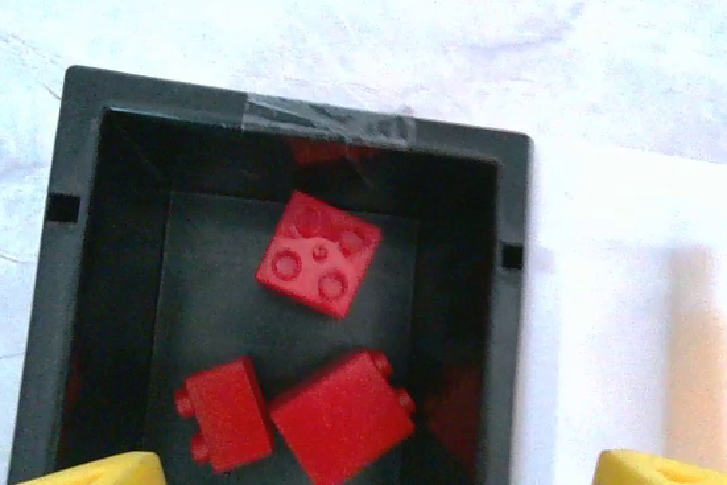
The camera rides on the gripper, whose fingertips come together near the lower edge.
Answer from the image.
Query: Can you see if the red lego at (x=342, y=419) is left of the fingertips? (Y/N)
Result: Y
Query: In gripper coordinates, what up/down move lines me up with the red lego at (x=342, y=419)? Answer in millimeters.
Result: 42 millimeters down
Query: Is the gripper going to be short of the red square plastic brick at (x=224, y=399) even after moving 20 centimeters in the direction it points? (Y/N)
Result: N
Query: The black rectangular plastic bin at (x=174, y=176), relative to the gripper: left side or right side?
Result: Left
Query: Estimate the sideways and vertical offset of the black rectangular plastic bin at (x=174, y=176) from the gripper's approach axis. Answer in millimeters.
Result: 67 millimeters left / 28 millimeters up
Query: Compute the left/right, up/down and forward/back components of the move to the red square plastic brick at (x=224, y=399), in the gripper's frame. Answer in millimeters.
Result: 48 millimeters left / 33 millimeters down / 63 millimeters forward
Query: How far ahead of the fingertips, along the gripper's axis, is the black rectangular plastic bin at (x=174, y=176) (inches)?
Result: ~4.1 inches
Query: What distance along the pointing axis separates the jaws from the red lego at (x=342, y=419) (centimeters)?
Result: ~6.5 centimeters
